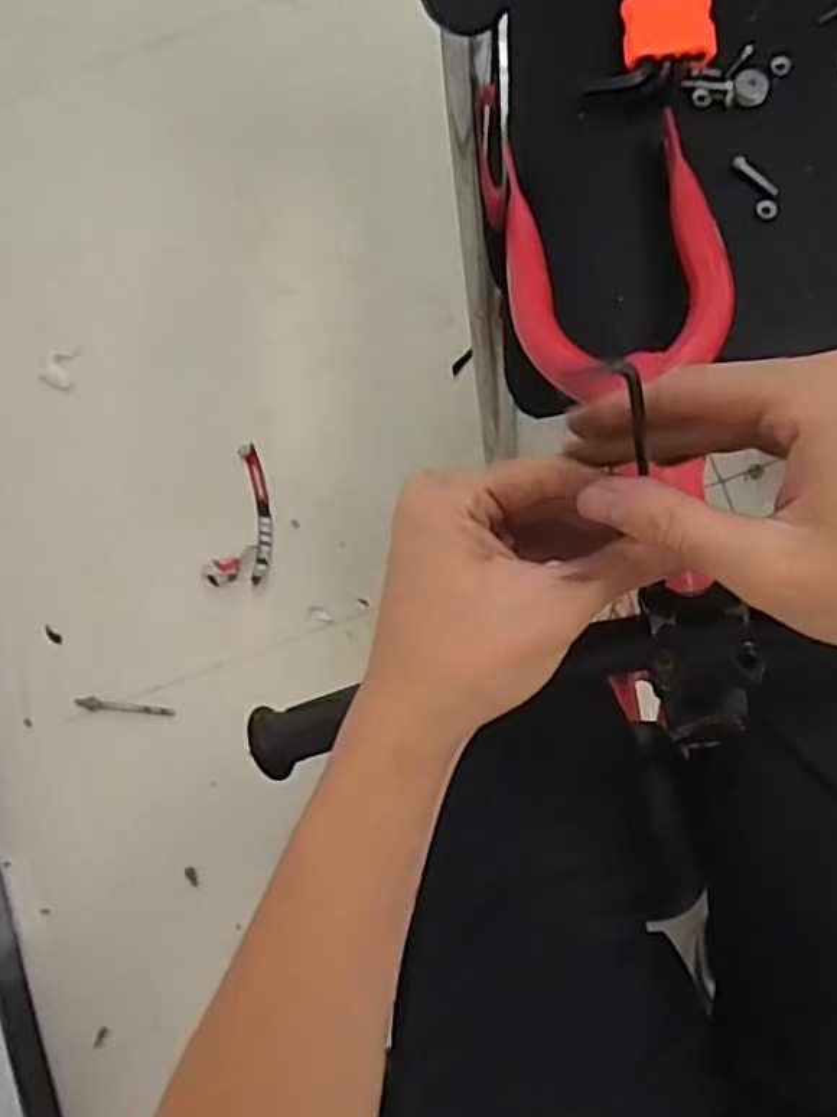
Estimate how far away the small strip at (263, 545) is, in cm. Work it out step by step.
Endpoints: (254, 444), (213, 587)
Physical span: about 17.5 cm
Span in the image = sqrt((254 - 213)^2 + (587 - 444)^2) = 149 px
Focal length: about 830 px
Depth = focal length * physical span / span in the image = 830 * 17.5 / 149 = 97.5 cm
